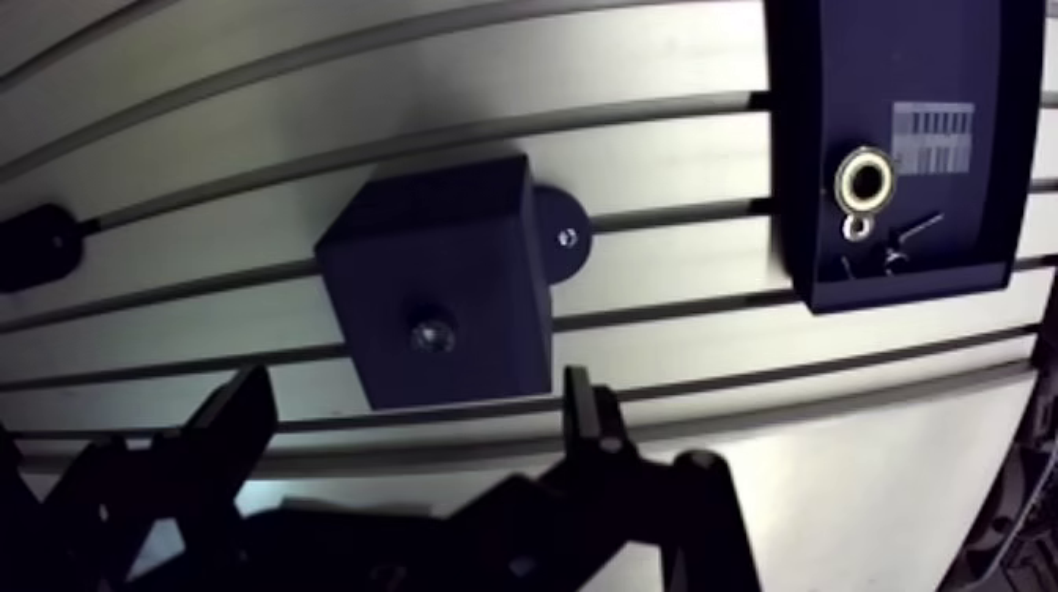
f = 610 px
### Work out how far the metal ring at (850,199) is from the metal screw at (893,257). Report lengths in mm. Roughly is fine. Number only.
44

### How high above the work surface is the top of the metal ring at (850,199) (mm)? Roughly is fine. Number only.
18

